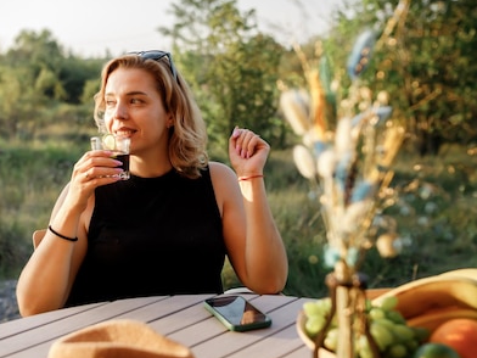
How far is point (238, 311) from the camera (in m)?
1.675
